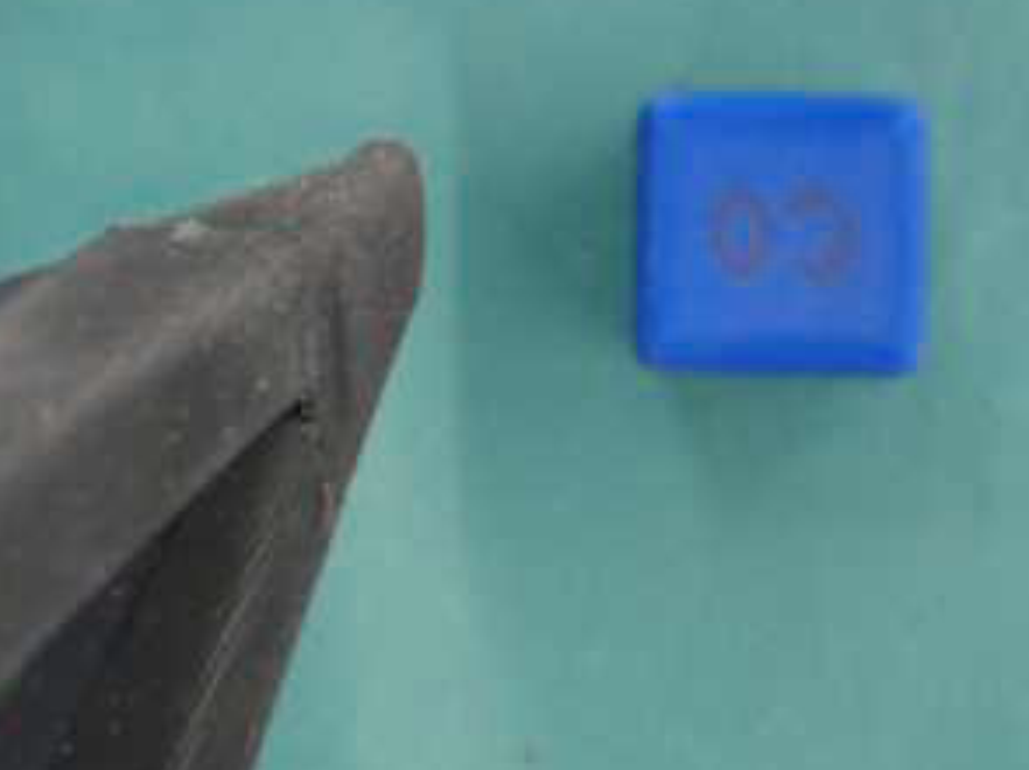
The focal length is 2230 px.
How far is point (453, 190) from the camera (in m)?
0.344
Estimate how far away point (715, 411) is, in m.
0.343
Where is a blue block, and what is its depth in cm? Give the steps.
Location: (782, 236)
Endpoints: (635, 234), (925, 234)
Span in the image = 925 - 635 = 290 px
Real span ≈ 3.9 cm
Distance from the camera = focal length * real span / span in the image = 2230 * 3.9 / 290 = 30.0 cm
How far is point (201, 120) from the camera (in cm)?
34.3
